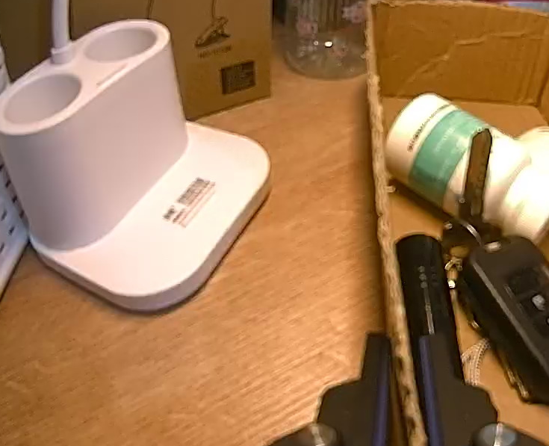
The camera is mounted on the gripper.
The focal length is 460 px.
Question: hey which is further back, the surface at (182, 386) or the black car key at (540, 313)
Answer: surface at (182, 386)

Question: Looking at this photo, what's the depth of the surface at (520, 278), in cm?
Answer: 14.3

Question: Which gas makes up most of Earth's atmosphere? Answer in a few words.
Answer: Nitrogen gas

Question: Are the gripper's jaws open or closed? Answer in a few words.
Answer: They are open

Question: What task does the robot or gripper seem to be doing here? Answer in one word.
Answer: Grasping

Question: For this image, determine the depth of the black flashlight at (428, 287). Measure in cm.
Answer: 14.9

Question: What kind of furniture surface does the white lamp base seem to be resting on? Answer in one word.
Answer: Table

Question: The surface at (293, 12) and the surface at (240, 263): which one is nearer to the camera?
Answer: surface at (240, 263)

